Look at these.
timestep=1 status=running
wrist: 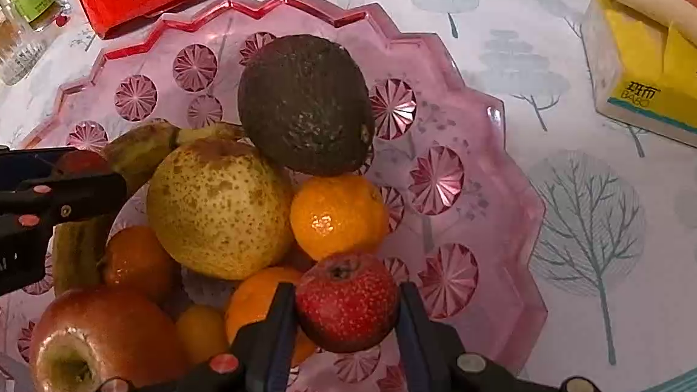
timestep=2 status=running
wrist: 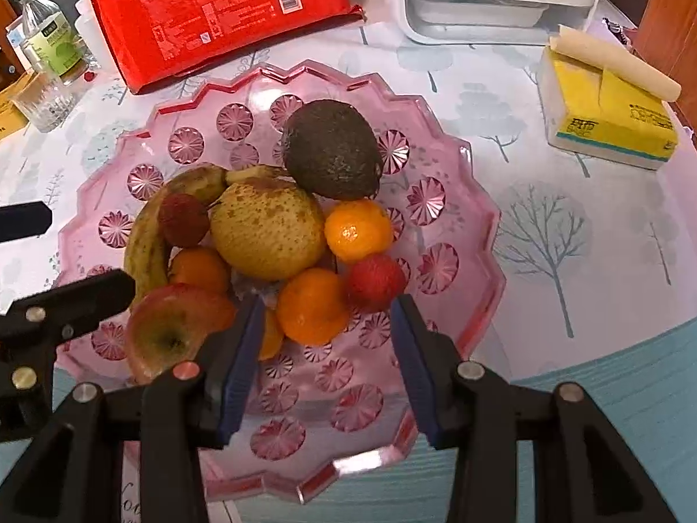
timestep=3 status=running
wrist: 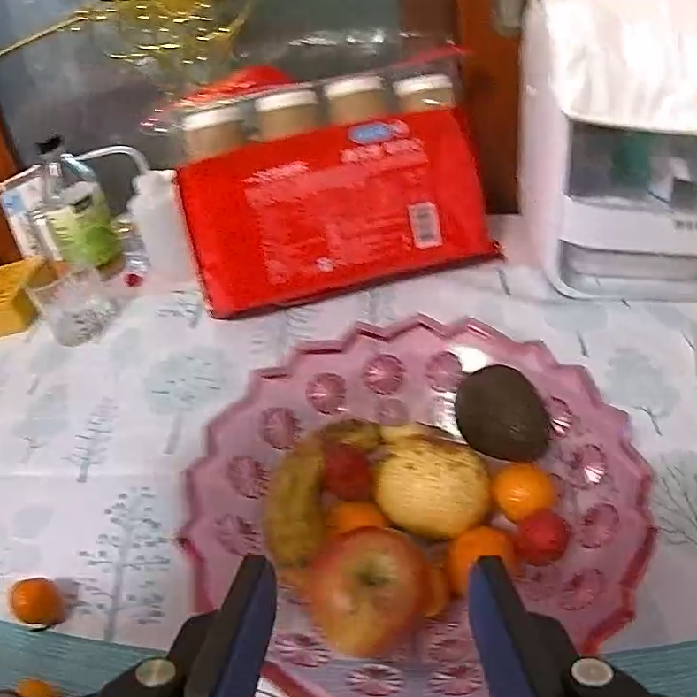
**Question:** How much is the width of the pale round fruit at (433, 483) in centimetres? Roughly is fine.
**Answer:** 7cm

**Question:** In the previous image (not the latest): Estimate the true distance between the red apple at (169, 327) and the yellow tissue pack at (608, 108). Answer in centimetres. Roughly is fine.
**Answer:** 34cm

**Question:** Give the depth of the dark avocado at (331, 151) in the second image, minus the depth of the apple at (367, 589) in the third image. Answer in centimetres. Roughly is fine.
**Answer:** -6cm

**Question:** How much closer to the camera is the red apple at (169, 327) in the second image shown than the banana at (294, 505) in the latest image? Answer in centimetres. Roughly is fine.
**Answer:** 17cm

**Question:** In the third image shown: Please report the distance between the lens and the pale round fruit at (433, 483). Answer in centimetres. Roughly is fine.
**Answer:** 31cm

